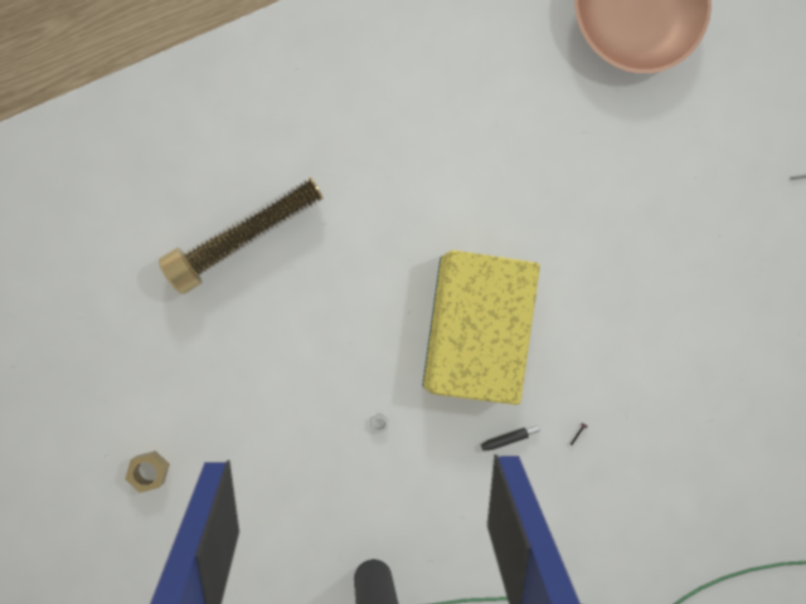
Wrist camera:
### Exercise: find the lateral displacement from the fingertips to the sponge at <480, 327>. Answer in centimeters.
8.6 centimeters right

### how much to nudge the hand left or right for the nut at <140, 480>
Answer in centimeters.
16.6 centimeters left

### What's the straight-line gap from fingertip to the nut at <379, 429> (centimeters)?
30.2 centimeters

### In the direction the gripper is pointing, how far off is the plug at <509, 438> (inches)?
10.1 inches

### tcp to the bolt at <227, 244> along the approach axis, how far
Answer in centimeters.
29.5 centimeters

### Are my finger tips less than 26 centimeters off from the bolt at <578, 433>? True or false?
false

